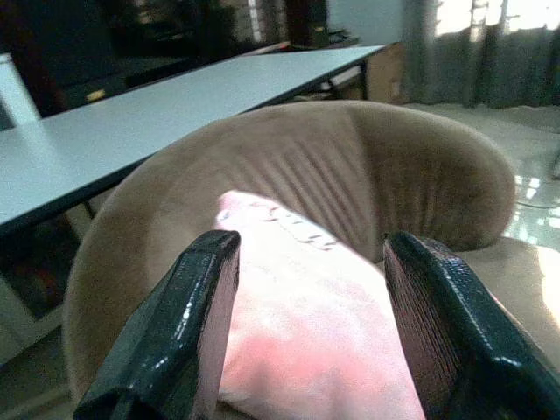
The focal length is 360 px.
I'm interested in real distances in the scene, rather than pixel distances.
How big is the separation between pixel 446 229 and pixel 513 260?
5.49 inches

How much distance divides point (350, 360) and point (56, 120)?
3.412 feet

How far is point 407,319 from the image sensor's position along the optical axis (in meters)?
0.09

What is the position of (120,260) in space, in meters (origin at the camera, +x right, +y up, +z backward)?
(-0.186, -0.057, -0.400)

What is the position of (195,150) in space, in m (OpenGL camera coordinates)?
(-0.143, 0.096, -0.572)

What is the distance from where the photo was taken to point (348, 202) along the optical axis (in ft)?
2.31

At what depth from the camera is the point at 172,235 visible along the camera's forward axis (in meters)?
0.44

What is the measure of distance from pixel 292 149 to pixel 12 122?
84.3cm

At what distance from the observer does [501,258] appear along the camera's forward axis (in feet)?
2.41

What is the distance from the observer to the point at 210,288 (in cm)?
6.9

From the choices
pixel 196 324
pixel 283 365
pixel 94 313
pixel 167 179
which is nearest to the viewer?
pixel 196 324

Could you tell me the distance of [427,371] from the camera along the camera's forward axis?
0.244 ft

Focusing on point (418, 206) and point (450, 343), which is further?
point (418, 206)

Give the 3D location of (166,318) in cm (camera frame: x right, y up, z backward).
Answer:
(-2.1, -1.9, -6.2)

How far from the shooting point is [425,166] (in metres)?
0.73

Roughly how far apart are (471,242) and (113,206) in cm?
70.7

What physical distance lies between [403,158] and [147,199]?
1.667 feet

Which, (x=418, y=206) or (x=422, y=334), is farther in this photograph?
(x=418, y=206)

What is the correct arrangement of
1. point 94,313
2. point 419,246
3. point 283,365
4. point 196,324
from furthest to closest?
point 94,313, point 283,365, point 419,246, point 196,324

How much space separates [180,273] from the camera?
0.238ft

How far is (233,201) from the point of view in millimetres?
438

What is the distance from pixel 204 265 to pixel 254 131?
58.4cm
